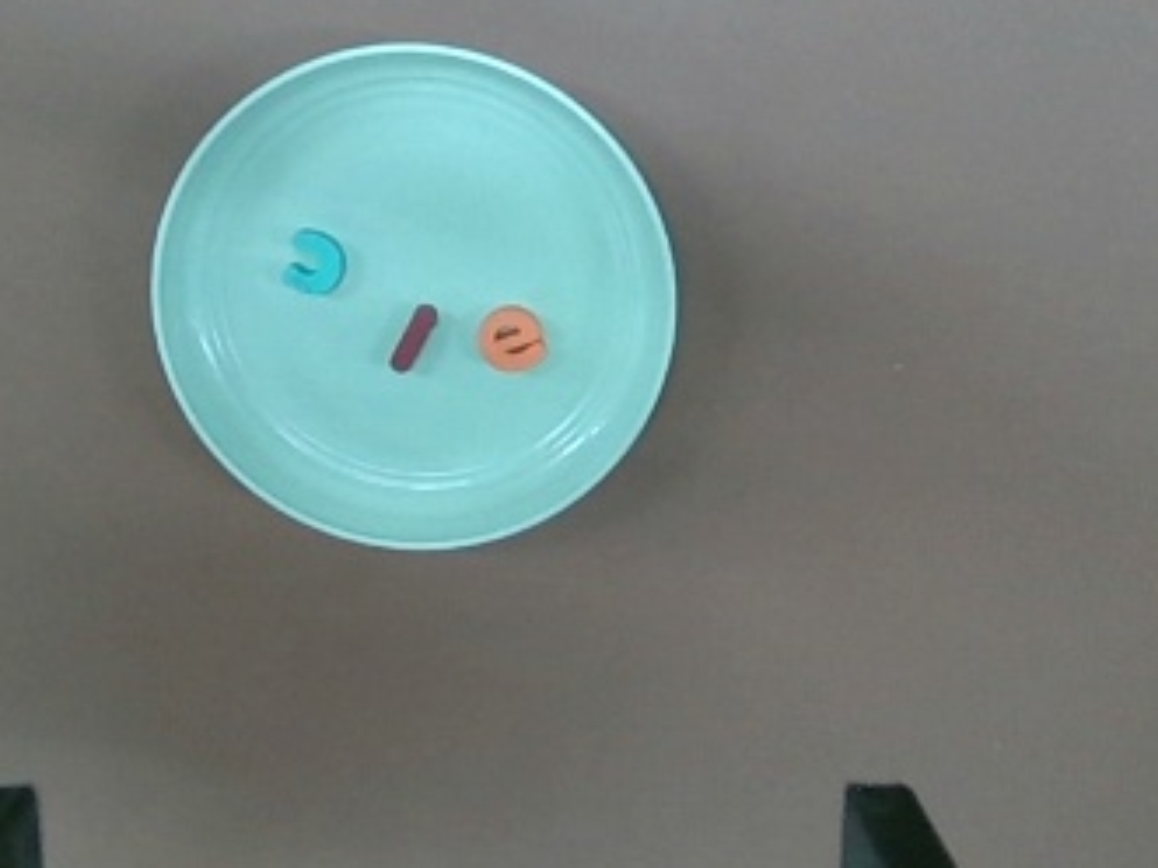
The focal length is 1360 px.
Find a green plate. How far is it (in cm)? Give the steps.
Position in the image: (470, 190)
Endpoints: (152, 297), (673, 297)
Apparent size = 673 − 152 = 521 px
Real size ≈ 19.6 cm
Distance from the camera = focal length × real size ÷ apparent size = 1360 × 19.6 ÷ 521 = 51.2 cm
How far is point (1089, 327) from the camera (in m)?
0.534
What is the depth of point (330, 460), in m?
0.543
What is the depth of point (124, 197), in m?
0.525
